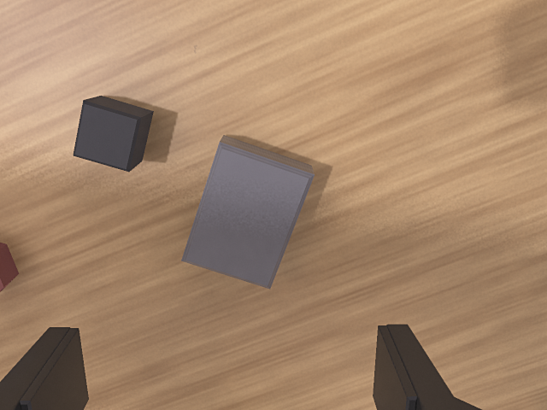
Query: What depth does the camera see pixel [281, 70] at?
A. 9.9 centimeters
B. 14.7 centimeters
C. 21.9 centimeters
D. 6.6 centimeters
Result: B.
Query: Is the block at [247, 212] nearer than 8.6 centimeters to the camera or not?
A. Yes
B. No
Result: B.
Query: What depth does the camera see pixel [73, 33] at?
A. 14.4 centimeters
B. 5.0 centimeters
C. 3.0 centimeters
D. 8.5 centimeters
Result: A.
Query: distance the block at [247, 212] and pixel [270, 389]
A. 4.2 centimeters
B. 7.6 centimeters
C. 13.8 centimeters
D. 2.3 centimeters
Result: B.
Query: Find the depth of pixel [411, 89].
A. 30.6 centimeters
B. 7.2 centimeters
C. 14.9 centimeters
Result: C.
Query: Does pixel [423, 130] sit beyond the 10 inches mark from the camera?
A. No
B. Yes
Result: A.
